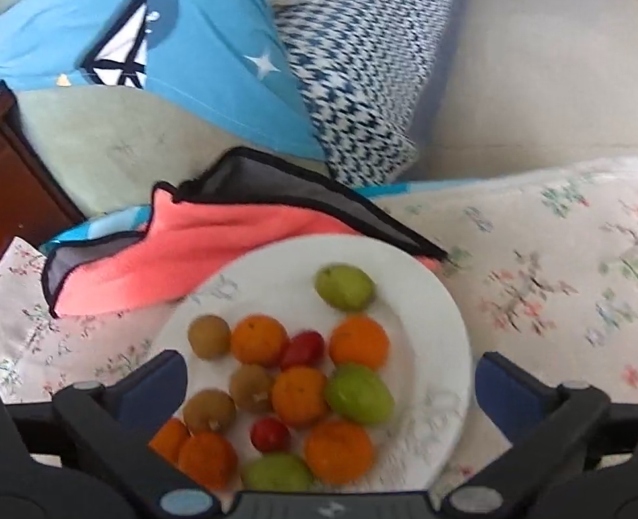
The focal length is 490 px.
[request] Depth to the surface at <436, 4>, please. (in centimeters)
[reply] Approx. 80.8 cm
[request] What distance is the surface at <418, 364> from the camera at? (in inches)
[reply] Approx. 9.8 in
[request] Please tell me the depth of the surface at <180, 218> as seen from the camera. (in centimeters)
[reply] Approx. 36.3 cm
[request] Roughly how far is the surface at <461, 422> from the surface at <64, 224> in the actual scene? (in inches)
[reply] Approx. 19.1 in
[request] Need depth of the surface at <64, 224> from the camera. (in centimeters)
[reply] Approx. 51.7 cm
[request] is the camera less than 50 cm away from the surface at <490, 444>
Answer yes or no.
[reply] Yes
